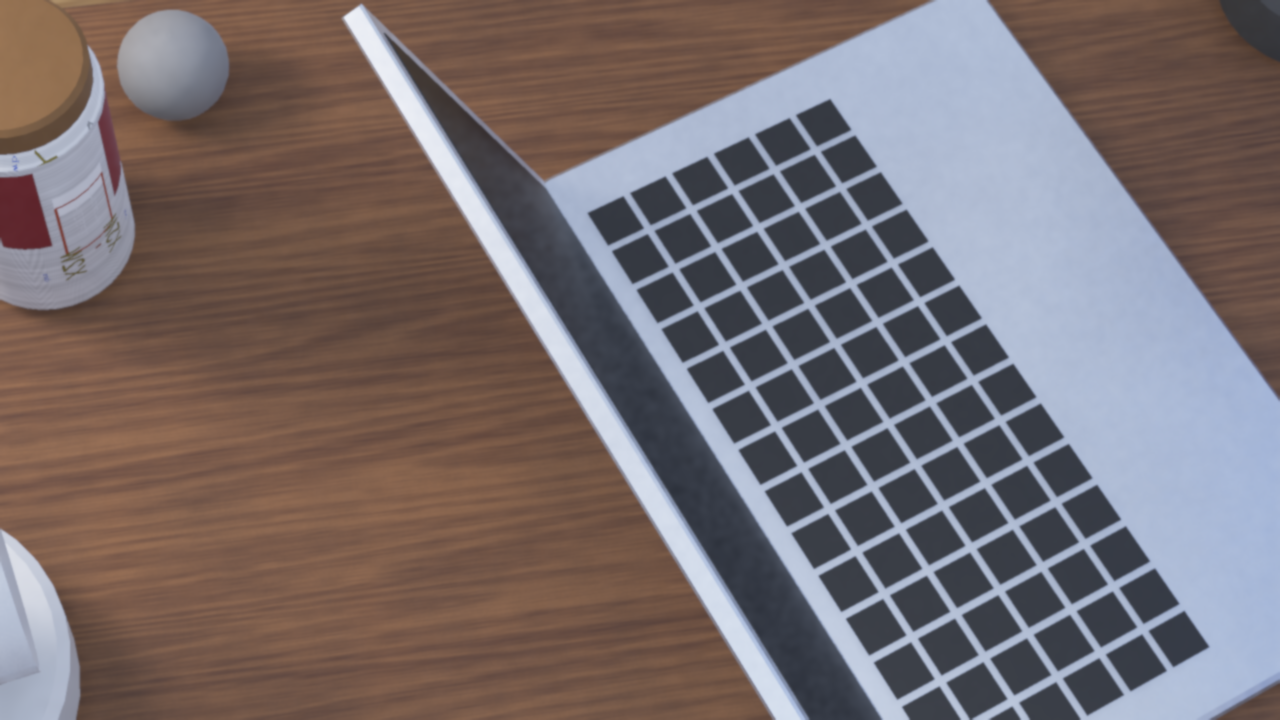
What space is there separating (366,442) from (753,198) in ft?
0.59

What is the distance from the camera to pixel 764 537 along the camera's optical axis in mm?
958

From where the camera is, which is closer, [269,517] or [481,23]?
[269,517]

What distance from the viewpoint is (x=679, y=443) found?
901mm

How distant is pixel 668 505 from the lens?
0.79m

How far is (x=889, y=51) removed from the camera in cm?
107.2

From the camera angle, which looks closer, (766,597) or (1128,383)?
(766,597)

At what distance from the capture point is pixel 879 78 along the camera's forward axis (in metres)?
1.07

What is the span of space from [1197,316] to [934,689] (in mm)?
189

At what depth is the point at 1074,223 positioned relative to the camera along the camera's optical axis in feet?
3.42

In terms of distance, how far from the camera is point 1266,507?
994 mm

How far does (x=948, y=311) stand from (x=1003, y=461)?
0.07 metres

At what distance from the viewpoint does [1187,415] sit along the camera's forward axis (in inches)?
39.70

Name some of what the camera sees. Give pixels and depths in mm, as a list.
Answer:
- ball [173,65]: 1016 mm

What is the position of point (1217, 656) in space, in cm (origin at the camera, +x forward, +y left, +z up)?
(96.6, -21.0, -10.8)

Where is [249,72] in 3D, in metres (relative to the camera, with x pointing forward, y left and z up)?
(1.063, 0.156, 0.115)

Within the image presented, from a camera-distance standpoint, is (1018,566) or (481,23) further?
(481,23)

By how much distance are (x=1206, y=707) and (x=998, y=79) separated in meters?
0.27
